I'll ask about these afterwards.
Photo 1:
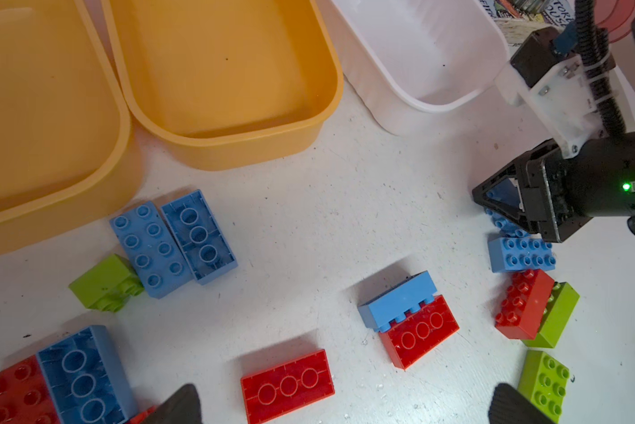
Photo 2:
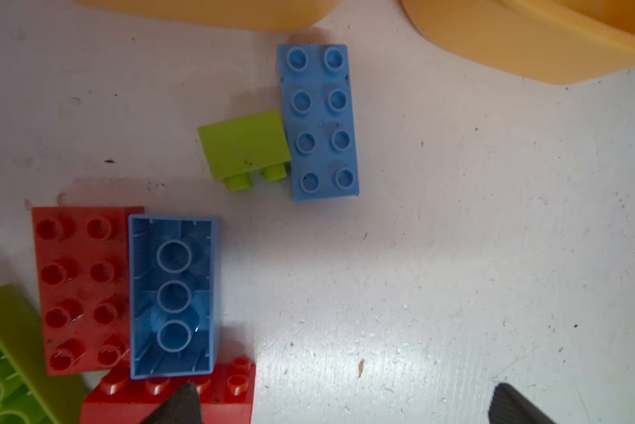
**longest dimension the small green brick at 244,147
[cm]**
3.2 centimeters

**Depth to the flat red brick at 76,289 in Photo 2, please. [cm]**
12.0 centimeters

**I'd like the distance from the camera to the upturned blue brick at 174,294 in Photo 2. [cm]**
12.9 centimeters

